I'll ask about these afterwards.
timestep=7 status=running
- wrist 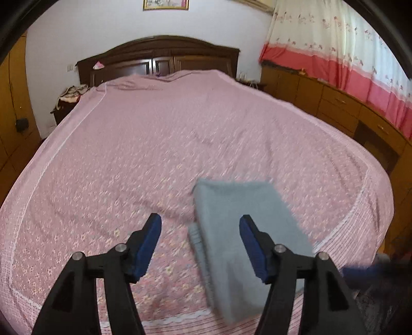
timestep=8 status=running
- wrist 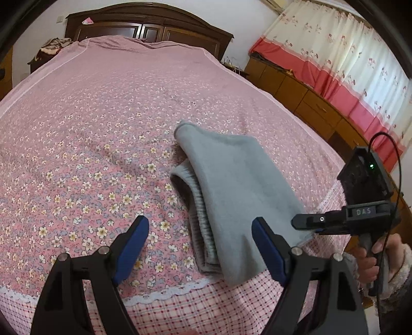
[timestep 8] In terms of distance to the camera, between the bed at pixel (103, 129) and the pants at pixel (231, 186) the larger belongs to the bed.
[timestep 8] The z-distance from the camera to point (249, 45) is 180.1 cm.
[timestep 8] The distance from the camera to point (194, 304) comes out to 10.9 cm.
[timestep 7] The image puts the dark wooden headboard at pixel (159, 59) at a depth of 153.8 cm.
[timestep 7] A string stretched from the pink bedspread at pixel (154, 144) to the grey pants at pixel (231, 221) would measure 31.8 cm.
